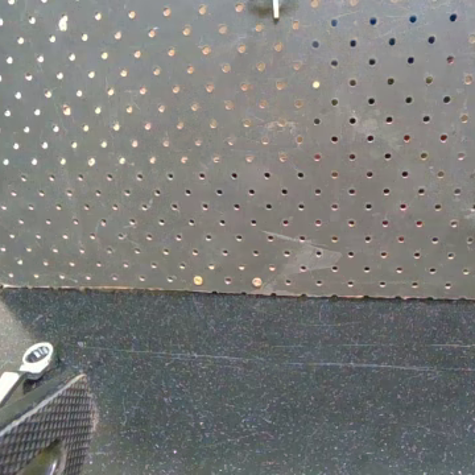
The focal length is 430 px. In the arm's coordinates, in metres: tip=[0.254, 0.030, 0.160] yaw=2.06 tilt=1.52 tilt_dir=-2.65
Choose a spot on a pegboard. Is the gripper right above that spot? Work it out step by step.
Pegboard: at (206, 147)
Where the gripper would land: below the picture
Offset right in the picture ≈ -0.080 m
Offset up in the picture ≈ 0.249 m
Picture right, in the arm's axes = (cos(yaw), sin(yaw)) = (cos(2.06), sin(2.06)) = (-0.470, 0.883)
Picture up, in the arm's axes = (-sin(yaw), cos(yaw)) = (-0.883, -0.470)
Move = offset right × picture right + offset up × picture up = -0.080 × (-0.470, 0.883) + 0.249 × (-0.883, -0.470) = (-0.182, -0.188) m
Goal = tip + move = (0.254, 0.030) + (-0.182, -0.188) = (0.072, -0.158) m
Distance to move = √((-0.182)² + (-0.188)²) = 0.262 m
Lined up (within 0.02 m)? 0.262 ≥ 0.02, so no
